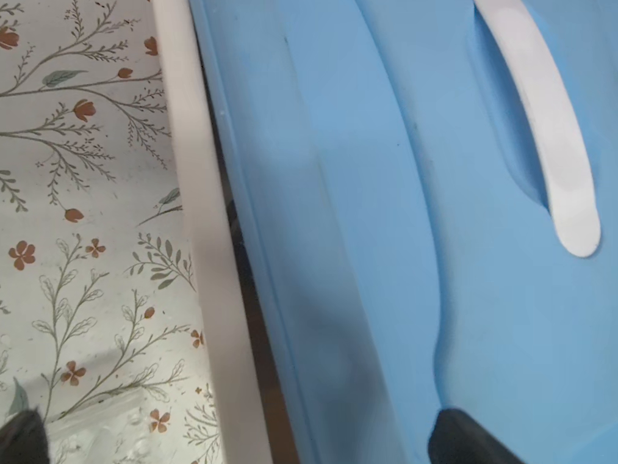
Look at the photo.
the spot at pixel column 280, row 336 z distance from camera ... 4.2 inches
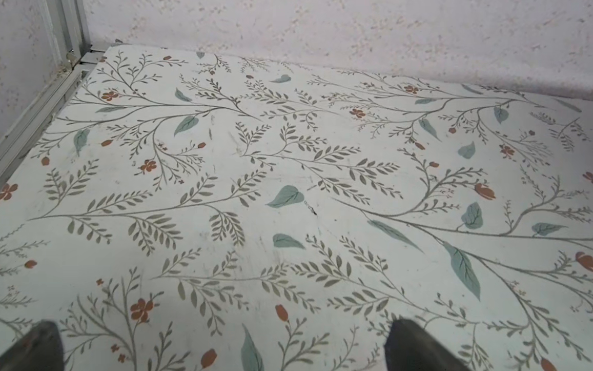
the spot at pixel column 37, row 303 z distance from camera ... 7.4 inches
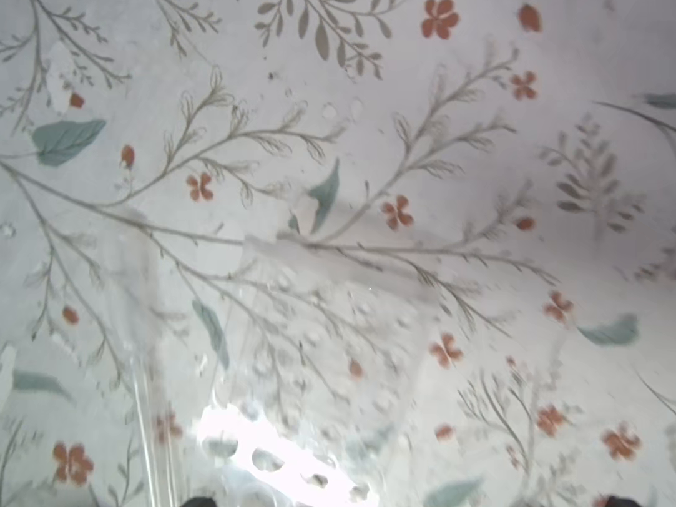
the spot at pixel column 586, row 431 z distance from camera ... 6.8 inches
